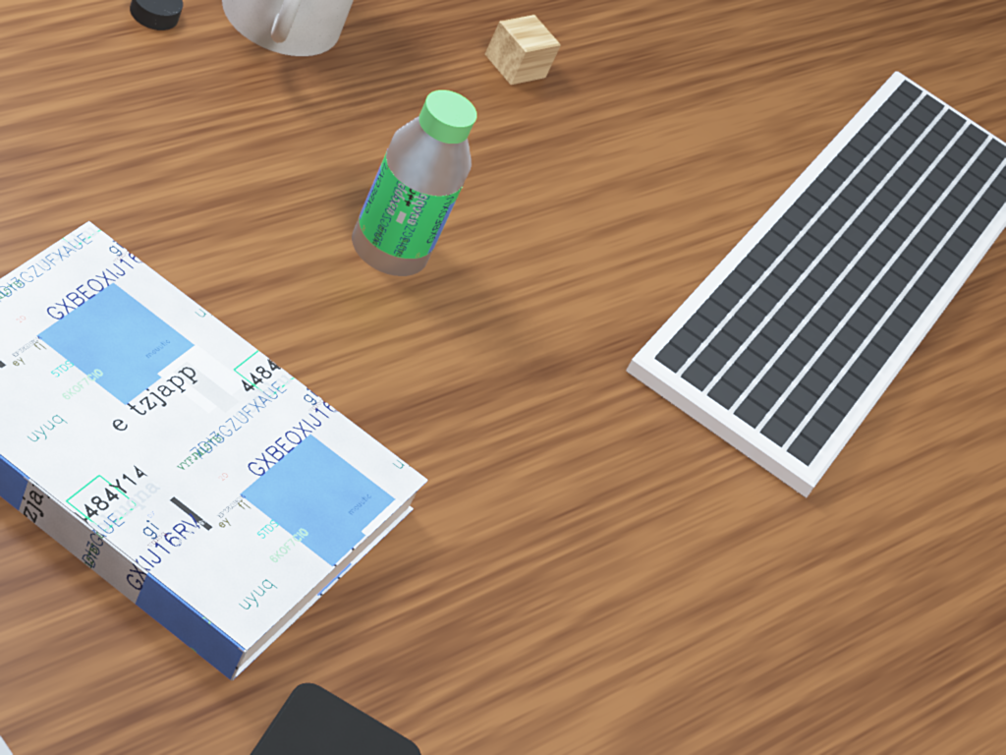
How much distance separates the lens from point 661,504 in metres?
1.284

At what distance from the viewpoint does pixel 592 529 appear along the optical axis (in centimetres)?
125.2

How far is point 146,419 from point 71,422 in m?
0.040

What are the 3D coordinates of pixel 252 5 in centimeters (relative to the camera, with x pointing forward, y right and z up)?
(142.1, -15.7, 23.3)

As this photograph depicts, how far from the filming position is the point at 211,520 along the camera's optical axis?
1128 mm

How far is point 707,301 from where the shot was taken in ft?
4.572

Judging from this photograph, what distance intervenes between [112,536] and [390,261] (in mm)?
297

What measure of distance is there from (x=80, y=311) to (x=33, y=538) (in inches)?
5.43

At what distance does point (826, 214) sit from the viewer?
4.913 feet

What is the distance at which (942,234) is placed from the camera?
5.015ft

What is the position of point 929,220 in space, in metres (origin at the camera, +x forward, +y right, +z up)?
(1.534, 0.289, 0.106)

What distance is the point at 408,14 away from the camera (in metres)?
1.514

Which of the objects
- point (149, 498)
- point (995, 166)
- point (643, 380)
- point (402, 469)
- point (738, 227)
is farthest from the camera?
point (995, 166)

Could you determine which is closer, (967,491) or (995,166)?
(967,491)

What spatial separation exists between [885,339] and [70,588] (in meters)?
0.572

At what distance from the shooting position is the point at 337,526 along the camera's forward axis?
1.154 m

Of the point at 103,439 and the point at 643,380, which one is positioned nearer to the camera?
the point at 103,439

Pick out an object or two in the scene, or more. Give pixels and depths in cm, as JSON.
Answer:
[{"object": "cap", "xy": [156, 13], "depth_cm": 140.2}, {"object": "block", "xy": [523, 49], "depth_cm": 148.2}]
